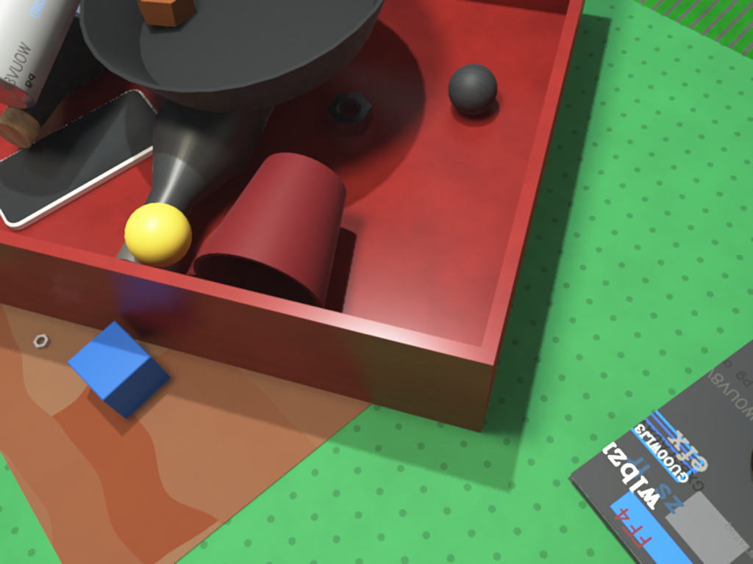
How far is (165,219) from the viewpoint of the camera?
460 mm

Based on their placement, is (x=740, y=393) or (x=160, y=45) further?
(x=160, y=45)

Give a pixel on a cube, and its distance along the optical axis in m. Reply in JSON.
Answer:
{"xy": [119, 370], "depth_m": 0.464}

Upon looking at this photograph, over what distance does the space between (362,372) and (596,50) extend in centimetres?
37.4

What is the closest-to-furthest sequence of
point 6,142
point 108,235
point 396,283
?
point 396,283, point 108,235, point 6,142

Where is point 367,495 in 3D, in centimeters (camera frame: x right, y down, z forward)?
(-0.6, 13.6, 45.4)

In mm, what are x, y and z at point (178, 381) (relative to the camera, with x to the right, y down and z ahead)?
(-139, 70, 500)

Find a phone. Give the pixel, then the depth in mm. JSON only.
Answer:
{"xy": [76, 158], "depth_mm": 592}

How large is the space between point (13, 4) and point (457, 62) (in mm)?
345

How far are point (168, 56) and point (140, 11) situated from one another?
0.192ft

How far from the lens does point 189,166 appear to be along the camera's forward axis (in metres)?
0.515

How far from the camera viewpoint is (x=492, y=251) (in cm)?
52.8

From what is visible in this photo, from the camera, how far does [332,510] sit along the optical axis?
45.2 centimetres

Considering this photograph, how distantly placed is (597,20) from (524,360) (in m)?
0.336

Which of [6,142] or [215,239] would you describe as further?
[6,142]

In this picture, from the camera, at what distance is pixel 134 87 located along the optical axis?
637 millimetres

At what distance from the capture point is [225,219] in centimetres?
47.1

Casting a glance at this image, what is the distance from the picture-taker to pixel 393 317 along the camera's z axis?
50.9 centimetres

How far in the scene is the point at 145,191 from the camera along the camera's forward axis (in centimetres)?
58.0
